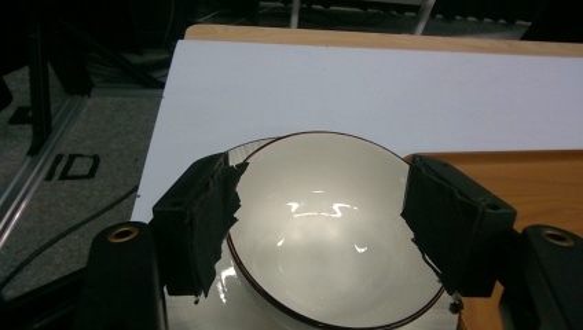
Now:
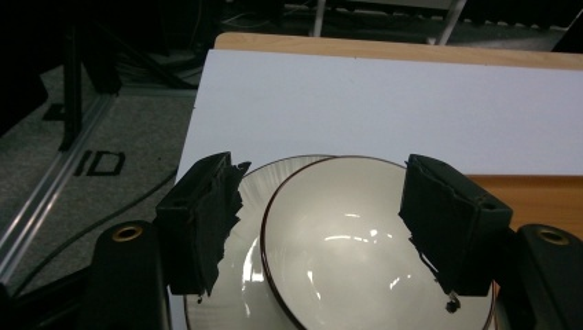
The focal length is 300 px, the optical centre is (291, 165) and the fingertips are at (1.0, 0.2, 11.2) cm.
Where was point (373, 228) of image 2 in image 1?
[343, 204]
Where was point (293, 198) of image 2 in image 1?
[263, 176]
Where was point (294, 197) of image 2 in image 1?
[265, 175]
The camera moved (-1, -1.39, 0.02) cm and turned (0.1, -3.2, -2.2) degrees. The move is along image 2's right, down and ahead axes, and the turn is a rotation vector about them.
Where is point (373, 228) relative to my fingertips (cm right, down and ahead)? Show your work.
Same point in image 1: (343, 204)
Lens distortion: small
With the camera's turn undone = (343, 204) rotated by (-0.1, 3.2, 2.2) degrees = (359, 207)
Parallax in y = 207 - 228 = -21 px
Pixels from centre = 207 - 165 = 42 px
Depth = (focal length × move down - pixels from centre × move ahead) / parallax = (300 × (-1.39) - 42 × 0.02) / (-21) = (-417 - 0.84) / (-21) = -417.84 / (-21) = 19.9 cm
Right of the camera = (x - centre x) × depth / focal length = (373 - 291) × 19.9 / 300 = 5.4 cm
Down from the camera = (y - centre y) × depth / focal length = (228 - 165) × 19.9 / 300 = 4.2 cm
From the fingertips = (right, down, depth) - fingertips = (5.4, 4.2, 19.9) - (1.0, 0.2, 11.2) = (4.4, 4.0, 8.7) cm
Between the fingers? no
